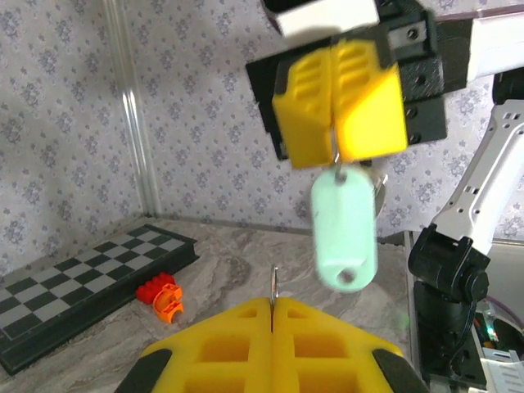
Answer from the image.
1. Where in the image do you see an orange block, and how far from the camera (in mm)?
(164, 295), 553 millimeters
